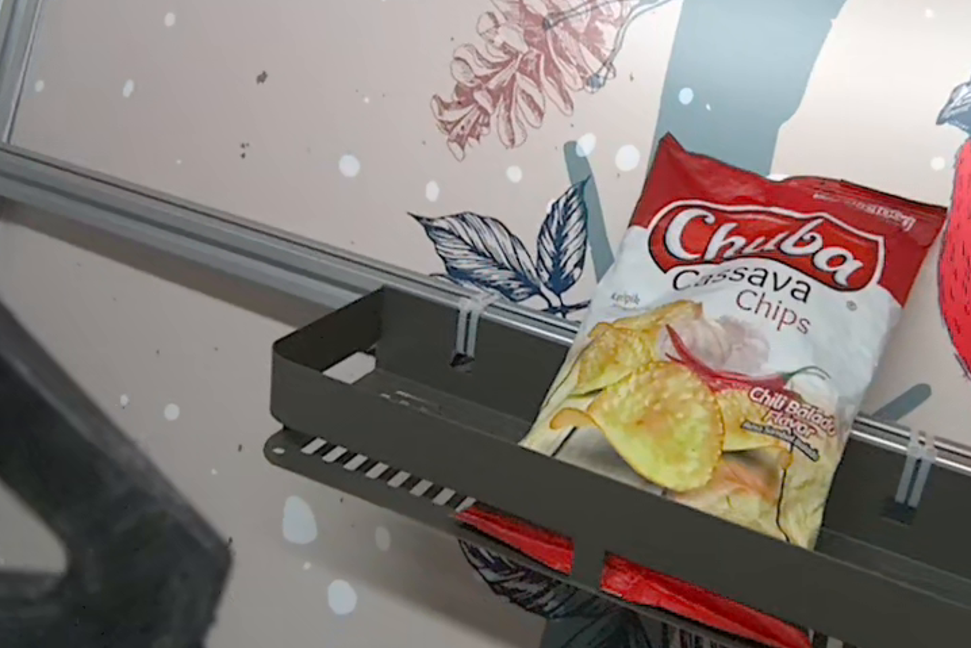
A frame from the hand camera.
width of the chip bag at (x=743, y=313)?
about 16.0 cm
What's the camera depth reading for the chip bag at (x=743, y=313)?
about 49.1 cm
